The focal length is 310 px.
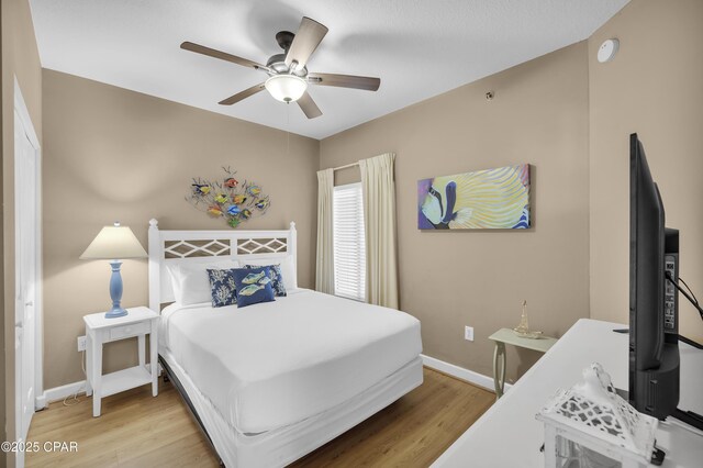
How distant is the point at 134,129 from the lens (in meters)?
3.05

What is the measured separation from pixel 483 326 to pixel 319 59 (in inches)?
105

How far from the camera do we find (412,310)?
3404mm

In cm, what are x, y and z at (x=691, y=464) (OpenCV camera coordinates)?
(73, 50, 68)

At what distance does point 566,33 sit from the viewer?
2.18 metres

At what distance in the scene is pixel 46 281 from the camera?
2.63 m

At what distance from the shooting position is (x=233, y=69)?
8.63 feet

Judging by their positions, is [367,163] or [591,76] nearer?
[591,76]

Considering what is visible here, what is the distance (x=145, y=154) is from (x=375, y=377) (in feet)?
9.83

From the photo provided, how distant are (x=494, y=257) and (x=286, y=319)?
73.3 inches

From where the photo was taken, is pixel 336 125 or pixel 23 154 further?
pixel 336 125

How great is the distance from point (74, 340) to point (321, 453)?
239cm

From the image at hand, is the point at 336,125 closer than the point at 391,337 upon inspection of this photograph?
No

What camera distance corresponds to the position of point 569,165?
2.33 metres

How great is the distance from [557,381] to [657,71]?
1.74 metres

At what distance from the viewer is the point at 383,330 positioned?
2.28 m

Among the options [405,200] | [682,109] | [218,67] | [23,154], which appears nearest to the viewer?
[682,109]

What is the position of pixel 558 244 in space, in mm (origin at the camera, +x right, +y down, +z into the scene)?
(1586, 80, 2402)

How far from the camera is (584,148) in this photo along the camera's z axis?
2.25m

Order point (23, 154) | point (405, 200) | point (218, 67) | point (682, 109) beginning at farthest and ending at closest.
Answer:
point (405, 200), point (218, 67), point (23, 154), point (682, 109)

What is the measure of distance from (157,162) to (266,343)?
2361mm

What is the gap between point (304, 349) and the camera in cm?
189

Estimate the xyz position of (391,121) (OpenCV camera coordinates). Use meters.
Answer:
(0.46, -1.29, 3.59)
